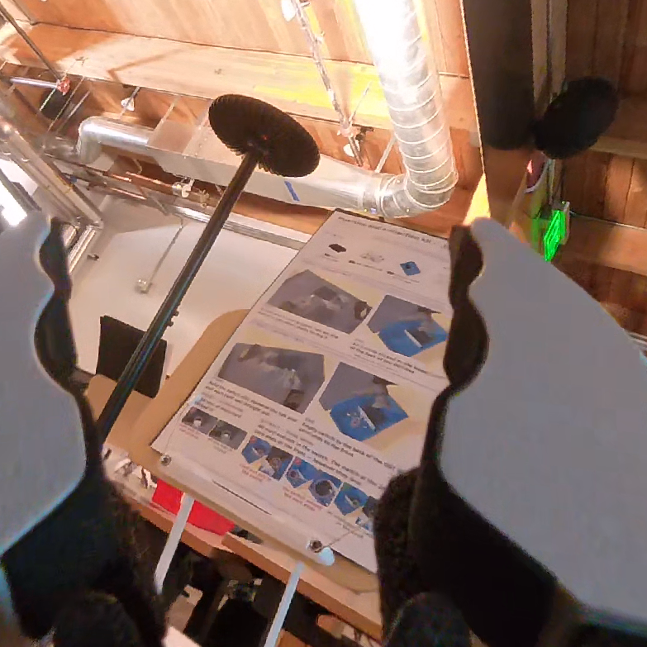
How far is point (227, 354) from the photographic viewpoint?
2.688 ft

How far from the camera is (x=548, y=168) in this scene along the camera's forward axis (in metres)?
3.70

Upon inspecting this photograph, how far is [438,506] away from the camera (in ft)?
0.25

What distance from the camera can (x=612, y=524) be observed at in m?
0.07

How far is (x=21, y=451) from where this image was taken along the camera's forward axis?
75 mm

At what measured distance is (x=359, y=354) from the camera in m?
0.79

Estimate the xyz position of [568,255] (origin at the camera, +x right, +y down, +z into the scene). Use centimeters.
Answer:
(158.3, -49.0, 454.4)

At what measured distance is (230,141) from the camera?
2244mm

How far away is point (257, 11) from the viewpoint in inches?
156.50

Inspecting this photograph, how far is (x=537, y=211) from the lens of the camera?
3902 millimetres
